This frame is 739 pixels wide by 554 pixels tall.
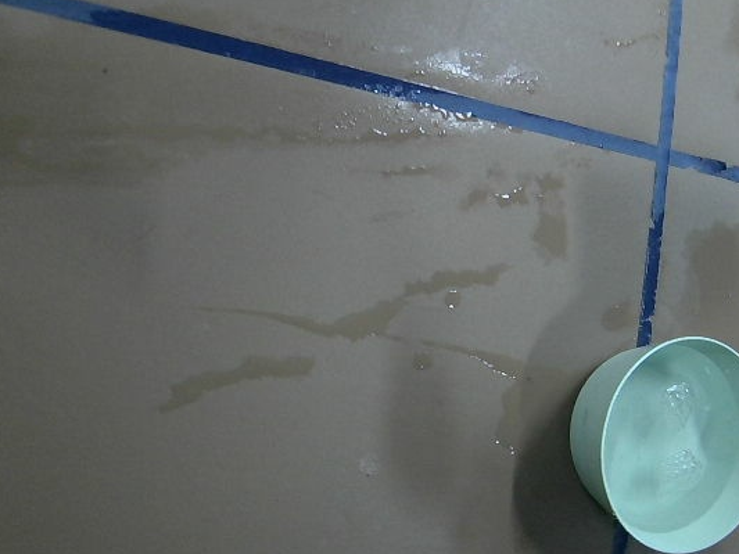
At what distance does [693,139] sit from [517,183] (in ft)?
0.44

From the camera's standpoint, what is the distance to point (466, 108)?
13.96 inches

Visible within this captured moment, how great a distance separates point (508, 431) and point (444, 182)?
14.4cm

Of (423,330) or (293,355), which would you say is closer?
(293,355)

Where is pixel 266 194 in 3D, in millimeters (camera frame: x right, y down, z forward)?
(-50, -40, 319)

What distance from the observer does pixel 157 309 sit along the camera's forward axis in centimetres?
30.2

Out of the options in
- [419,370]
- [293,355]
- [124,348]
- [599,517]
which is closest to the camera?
[124,348]

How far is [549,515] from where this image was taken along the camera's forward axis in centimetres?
36.7

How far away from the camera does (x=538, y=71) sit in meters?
0.37

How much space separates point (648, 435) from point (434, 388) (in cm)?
14.1

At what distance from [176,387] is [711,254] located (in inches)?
13.17

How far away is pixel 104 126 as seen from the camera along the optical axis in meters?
0.30

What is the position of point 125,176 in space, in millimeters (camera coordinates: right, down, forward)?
(-111, -46, 299)

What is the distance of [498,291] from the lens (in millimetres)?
359

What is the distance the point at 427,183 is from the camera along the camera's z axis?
347mm

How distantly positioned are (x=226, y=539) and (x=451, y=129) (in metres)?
0.24

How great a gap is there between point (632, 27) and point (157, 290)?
1.037 feet

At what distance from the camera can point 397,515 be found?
0.34m

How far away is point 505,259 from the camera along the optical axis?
36.1 centimetres

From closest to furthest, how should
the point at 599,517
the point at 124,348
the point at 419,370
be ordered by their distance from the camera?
the point at 124,348 → the point at 419,370 → the point at 599,517

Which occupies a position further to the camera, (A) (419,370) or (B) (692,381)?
(B) (692,381)

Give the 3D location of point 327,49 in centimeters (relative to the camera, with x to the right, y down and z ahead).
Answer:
(-2.1, -11.5, 33.1)

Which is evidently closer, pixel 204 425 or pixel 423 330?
pixel 204 425
